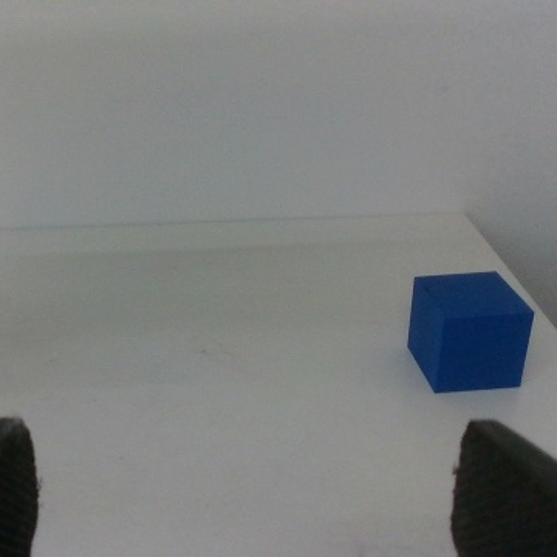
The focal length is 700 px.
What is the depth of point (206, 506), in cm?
33.0
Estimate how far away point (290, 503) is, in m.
0.329
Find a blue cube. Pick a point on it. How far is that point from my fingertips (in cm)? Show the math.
Where the fingertips would meet: pixel (243, 470), depth ≈ 11.9 cm
Blue cube: pixel (469, 314), depth ≈ 37.6 cm
Forward = object depth - fingertip depth = 37.6 - 11.9 = 25.7 cm
Right of the fingertips ≈ 13.7 cm
Down from the fingertips ≈ -1.4 cm
Distance = sqrt(forward^2 + right^2 + down^2) = sqrt(25.7^2 + 13.7^2 + (-1.4)^2) = 29.2 cm
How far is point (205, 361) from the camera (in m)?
0.441
